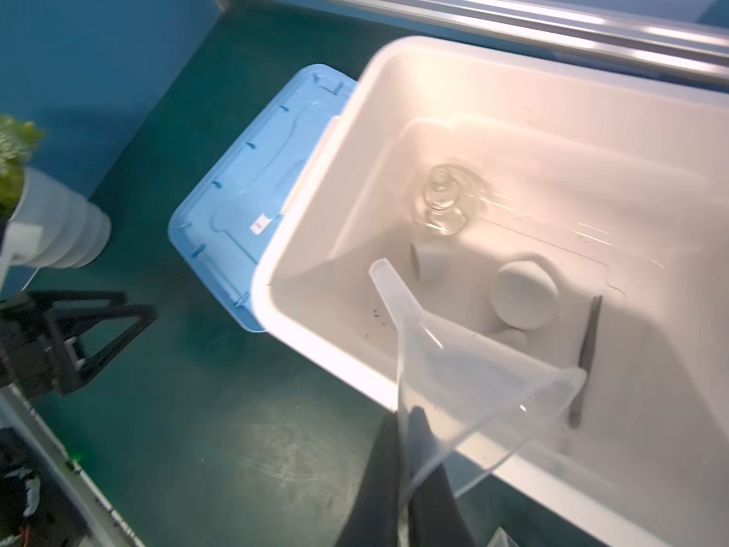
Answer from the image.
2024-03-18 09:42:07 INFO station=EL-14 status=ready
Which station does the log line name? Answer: The log line names station EL-14.
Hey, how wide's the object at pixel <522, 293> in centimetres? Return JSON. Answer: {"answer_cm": 6.8}
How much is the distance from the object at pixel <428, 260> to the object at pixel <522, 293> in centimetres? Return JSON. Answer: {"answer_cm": 10.3}
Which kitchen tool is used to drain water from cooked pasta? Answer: A colander
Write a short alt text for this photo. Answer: A gripper holds a translucent plastic funnel over a white bin containing a few small items.
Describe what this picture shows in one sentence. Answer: On a dark green surface, a gripper holds a clear funnel-like piece at the edge of a large white bin with glassware and other small objects inside, with a blue lid and a potted plant nearby.
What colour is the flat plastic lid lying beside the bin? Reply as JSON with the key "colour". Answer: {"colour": "light blue"}
